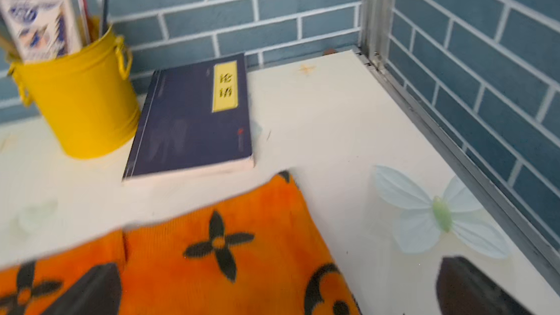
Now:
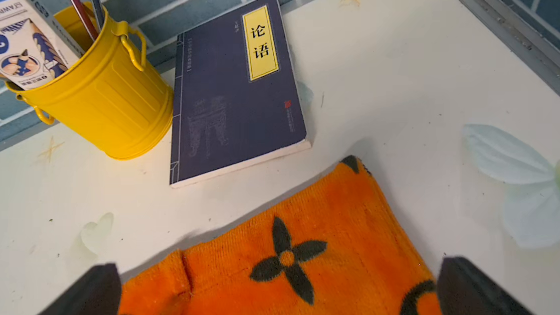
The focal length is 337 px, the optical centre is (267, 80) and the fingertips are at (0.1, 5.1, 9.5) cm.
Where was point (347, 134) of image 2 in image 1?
[284, 162]
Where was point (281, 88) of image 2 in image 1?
[237, 120]
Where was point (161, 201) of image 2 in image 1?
[108, 195]
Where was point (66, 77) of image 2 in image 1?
[64, 61]
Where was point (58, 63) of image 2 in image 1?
[63, 46]
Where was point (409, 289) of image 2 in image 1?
[315, 272]
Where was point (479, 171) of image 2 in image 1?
[380, 197]
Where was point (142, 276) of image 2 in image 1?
[81, 247]
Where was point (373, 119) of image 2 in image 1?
[307, 154]
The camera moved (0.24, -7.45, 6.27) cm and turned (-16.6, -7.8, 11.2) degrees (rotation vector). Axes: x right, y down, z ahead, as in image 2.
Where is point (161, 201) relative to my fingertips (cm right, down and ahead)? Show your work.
Same point in image 1: (108, 195)
Lens distortion: small
Corrected for the turn = (108, 195) rotated by (16.6, 7.8, -11.2) degrees = (182, 112)
Shift in y = 112 - 201 = -89 px
Pixels from centre = 112 - 80 = 32 px
Depth = (focal length * move down - pixels from centre * move ahead) / shift = (337 * (-7.45) - 32 * 6.27) / (-89) = (-2510.65 - 200.64) / (-89) = -2711.29 / (-89) = 30.5 cm
Right of the camera: about -9.7 cm
Down from the camera: about 10.2 cm
From the fingertips = (right, down, depth) - fingertips = (-9.7, 10.2, 30.5) - (0.1, 5.1, 9.5) = (-9.8, 5.1, 21.0) cm
Would closing now pinch that exact spot? no
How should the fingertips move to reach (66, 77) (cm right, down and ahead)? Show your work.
Same point in image 1: (64, 61)
Lens distortion: small
Corrected for the turn = (64, 61) rotated by (16.6, 7.8, -11.2) degrees = (106, 0)
Shift in y = 0 - 77 = -77 px
Pixels from centre = 0 - 80 = -80 px
Depth = (focal length * move down - pixels from centre * move ahead) / shift = (337 * (-7.45) - (-80) * 6.27) / (-77) = (-2510.65 - (-501.6)) / (-77) = -2009.05 / (-77) = 26.1 cm
Right of the camera = (x - centre x) * depth / focal length = (66 - 267) * 26.1 / 337 = -15.6 cm
Down from the camera = (y - centre y) * depth / focal length = (77 - 80) * 26.1 / 337 = -0.2 cm
From the fingertips = (right, down, depth) - fingertips = (-15.6, -0.2, 26.1) - (0.1, 5.1, 9.5) = (-15.7, -5.3, 16.6) cm
Would closing now pinch that exact spot? no
